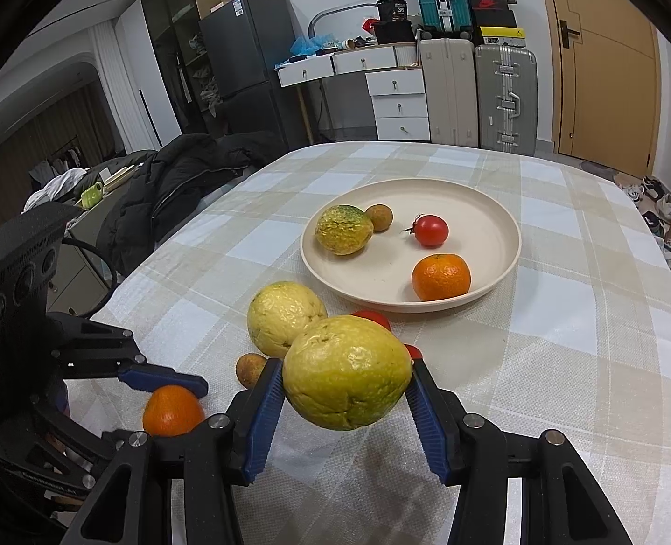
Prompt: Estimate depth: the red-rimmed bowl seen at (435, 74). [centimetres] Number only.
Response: Red-rimmed bowl not visible.

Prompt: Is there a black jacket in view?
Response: Yes.

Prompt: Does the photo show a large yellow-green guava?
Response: Yes.

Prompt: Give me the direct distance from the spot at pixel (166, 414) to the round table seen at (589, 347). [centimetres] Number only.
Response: 29.1

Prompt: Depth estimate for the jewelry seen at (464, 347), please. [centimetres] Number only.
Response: No jewelry visible.

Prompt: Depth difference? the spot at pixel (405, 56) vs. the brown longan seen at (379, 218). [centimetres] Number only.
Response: 114.4

